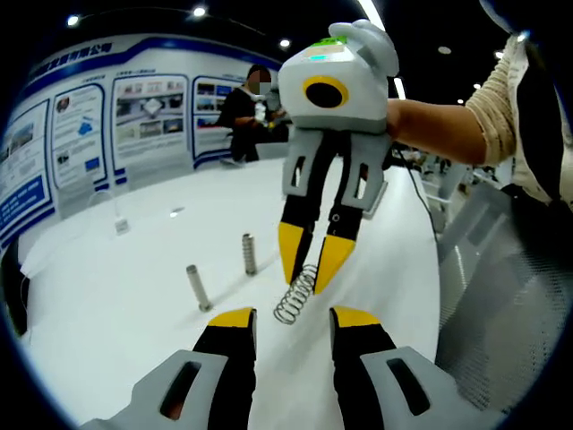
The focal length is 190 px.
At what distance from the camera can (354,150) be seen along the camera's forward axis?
0.423 ft

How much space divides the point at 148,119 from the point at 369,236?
88.90 inches

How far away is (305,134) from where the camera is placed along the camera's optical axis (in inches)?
5.69

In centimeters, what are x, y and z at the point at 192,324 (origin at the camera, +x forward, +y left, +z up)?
(16.2, 10.4, -11.3)

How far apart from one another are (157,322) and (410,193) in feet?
2.739

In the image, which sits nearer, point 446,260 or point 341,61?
point 341,61

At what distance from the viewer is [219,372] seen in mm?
46

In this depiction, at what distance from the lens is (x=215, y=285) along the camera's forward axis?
22.3 cm

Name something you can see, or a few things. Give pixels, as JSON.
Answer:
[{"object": "spring", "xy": [295, 296]}]

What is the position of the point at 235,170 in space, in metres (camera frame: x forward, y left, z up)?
(1.020, 0.300, 0.276)

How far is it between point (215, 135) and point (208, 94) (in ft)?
1.916

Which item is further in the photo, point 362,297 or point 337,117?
point 362,297

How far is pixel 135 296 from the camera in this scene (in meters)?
0.180

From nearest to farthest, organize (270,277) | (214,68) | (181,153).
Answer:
(270,277), (181,153), (214,68)

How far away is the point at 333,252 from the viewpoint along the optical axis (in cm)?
12.5

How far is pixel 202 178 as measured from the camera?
0.861m

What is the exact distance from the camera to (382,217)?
1.401ft

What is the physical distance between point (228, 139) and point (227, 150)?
6.06 inches
